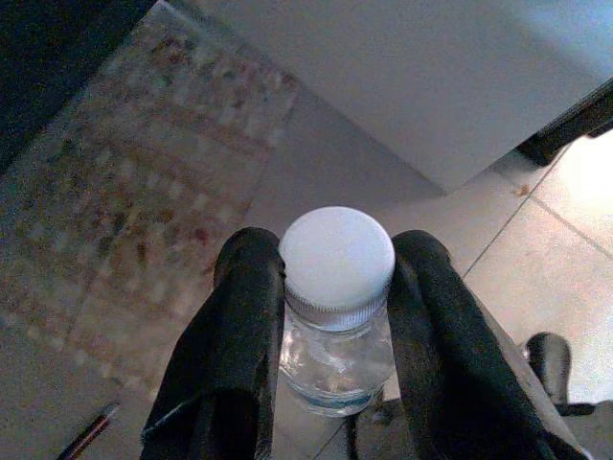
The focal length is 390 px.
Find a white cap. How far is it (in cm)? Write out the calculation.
Location: (337, 251)
Edges: (337, 207), (337, 330)
Apparent span = 330 - 207 = 123 px
True span ≈ 3.0 cm
Depth = focal length × true span / apparent span = 390 × 3.0 / 123 = 9.5 cm
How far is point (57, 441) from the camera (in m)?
0.657
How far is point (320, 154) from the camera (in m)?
0.688
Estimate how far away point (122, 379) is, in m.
0.664
